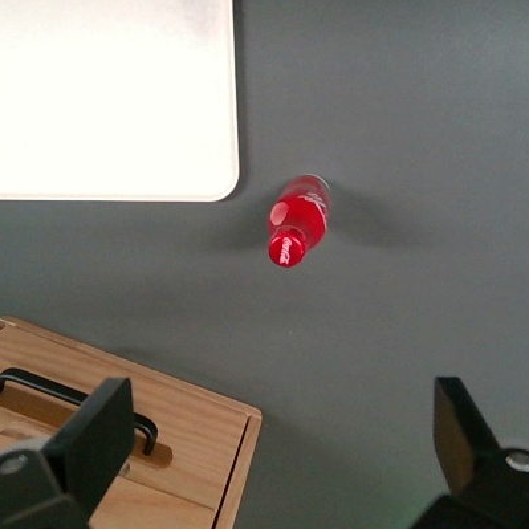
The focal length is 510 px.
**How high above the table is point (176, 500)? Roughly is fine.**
17 centimetres.

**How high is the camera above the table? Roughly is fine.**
55 centimetres.

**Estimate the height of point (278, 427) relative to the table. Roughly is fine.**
0 centimetres.

